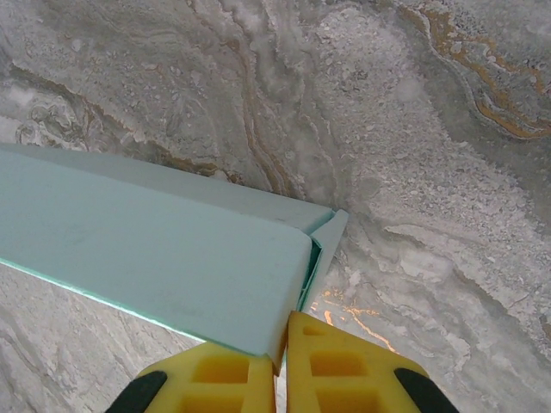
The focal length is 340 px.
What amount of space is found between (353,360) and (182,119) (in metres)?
0.205

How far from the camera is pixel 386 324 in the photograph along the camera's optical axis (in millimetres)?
184

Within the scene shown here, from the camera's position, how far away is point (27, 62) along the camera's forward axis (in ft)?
0.983

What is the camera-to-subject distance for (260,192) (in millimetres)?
199

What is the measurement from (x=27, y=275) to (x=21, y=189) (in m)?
0.256

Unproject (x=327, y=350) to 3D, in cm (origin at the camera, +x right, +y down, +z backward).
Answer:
(1.1, 3.1, -7.2)

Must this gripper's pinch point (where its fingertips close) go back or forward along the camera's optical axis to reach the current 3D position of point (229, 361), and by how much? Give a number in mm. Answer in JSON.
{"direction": "back", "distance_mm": 21}

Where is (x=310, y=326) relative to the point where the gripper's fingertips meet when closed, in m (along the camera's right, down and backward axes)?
(0.007, -0.006, 0.010)

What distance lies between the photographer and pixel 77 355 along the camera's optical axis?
0.936 feet

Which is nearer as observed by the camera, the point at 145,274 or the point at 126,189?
the point at 145,274

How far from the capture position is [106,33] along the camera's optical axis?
0.260 m

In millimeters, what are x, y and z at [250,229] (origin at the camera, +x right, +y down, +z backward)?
(-8, 6, -98)

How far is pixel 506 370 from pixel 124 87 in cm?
30.0

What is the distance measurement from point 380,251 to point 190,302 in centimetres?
13.2

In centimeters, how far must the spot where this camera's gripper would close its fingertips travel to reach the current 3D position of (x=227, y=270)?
2.5

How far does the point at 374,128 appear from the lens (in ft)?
0.602

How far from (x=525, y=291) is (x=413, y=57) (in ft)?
0.422

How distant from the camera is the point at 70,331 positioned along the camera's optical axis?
0.288 m

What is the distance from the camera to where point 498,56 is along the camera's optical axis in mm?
160

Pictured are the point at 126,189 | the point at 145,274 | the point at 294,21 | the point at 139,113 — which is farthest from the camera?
the point at 139,113

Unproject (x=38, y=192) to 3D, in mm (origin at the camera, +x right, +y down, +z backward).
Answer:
(-79, -5, -110)

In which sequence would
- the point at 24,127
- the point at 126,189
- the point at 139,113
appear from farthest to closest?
the point at 24,127, the point at 139,113, the point at 126,189

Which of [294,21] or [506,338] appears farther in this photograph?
[294,21]

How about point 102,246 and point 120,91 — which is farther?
point 120,91

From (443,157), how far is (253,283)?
0.439ft

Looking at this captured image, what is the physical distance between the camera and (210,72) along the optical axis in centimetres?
22.4

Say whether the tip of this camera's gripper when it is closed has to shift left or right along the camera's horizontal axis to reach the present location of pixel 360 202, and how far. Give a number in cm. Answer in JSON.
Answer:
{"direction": "right", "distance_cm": 4.6}
